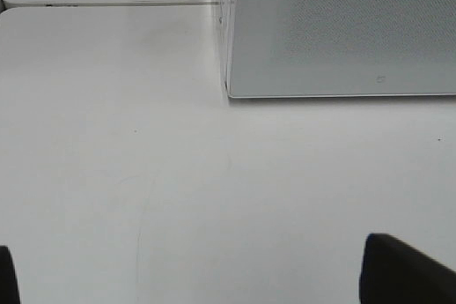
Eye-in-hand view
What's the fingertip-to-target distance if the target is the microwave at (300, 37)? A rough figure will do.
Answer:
0.41 m
